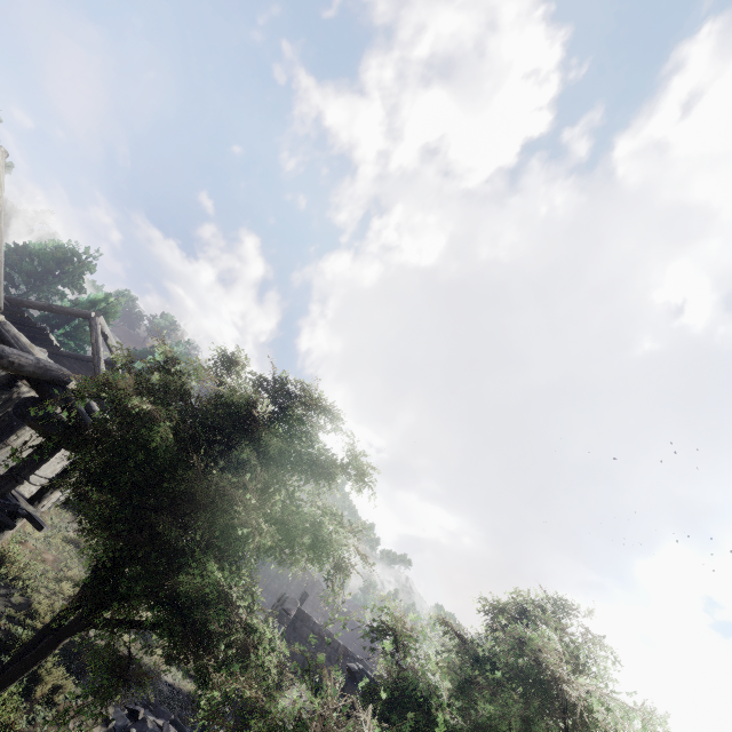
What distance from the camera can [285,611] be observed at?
14219 mm

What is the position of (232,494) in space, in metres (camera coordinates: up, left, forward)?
(-2.24, 2.32, 6.38)

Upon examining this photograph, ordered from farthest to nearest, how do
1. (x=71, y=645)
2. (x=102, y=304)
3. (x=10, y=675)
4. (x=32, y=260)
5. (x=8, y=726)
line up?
(x=32, y=260) > (x=102, y=304) > (x=71, y=645) > (x=8, y=726) > (x=10, y=675)

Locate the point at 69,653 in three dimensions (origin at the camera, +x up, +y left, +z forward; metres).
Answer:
(-8.09, 8.34, 10.29)

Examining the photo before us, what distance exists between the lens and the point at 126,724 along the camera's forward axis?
31.9 ft

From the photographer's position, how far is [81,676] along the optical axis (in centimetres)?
1006

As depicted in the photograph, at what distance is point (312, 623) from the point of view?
15633 mm

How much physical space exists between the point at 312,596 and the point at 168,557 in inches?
1614

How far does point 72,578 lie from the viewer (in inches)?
525

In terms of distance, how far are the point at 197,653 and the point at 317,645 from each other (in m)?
12.1

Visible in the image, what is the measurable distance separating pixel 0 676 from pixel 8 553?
258 inches

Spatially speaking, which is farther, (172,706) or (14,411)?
(172,706)

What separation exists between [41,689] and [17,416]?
660 cm

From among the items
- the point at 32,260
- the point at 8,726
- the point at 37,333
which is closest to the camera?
the point at 8,726

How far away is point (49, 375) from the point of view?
8.08 m

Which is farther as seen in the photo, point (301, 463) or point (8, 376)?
point (8, 376)

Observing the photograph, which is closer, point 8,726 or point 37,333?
point 8,726

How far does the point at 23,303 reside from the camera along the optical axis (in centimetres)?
1725

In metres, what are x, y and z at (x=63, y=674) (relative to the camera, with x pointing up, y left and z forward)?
(-7.80, 7.65, 9.26)

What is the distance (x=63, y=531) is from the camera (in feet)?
53.6

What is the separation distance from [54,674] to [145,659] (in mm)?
4275

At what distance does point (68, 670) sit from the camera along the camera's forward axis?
9.70 metres

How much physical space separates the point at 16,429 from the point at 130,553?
4.37 meters
